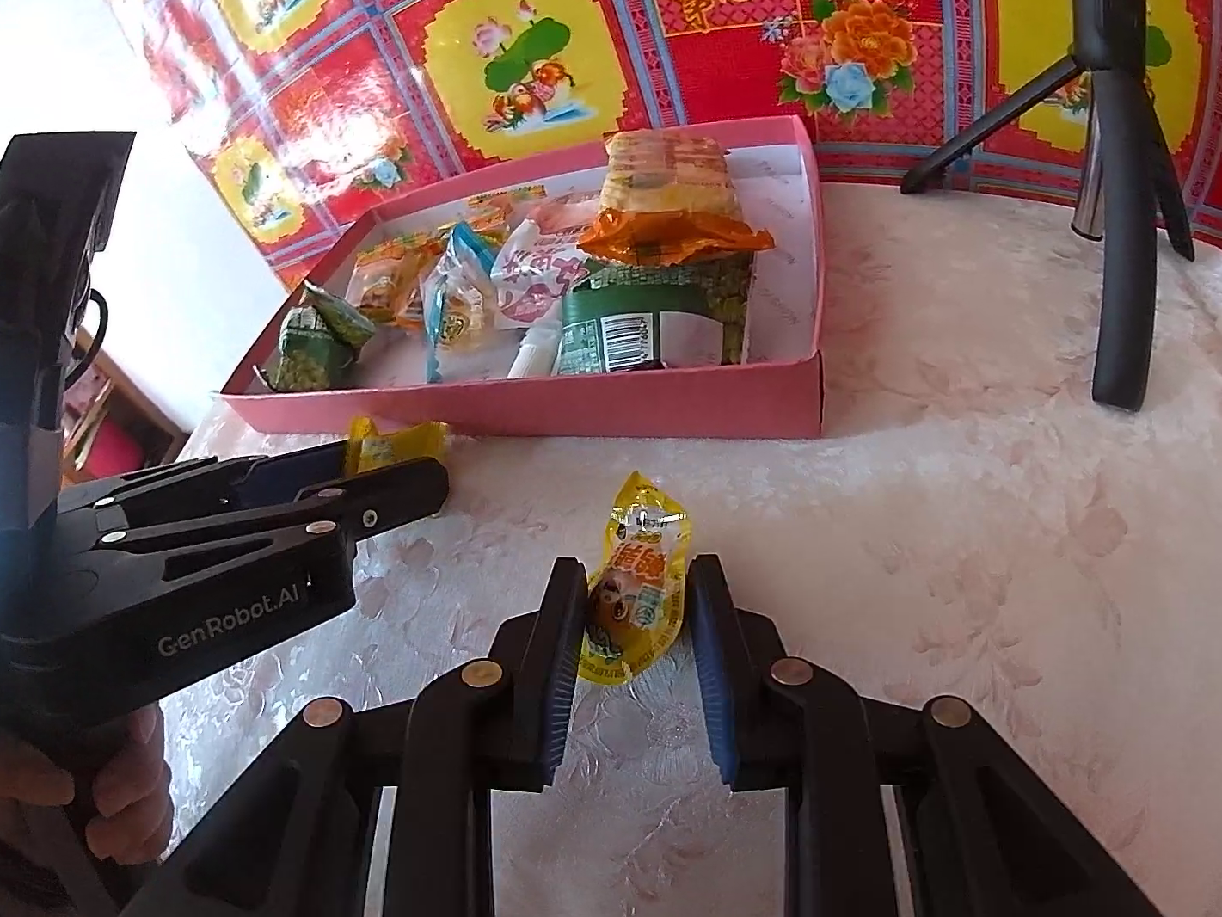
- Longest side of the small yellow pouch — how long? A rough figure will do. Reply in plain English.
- 2 in or so.
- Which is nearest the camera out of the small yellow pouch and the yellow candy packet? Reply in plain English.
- Going with the small yellow pouch.
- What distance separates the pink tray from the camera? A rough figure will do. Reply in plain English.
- Roughly 6 in.
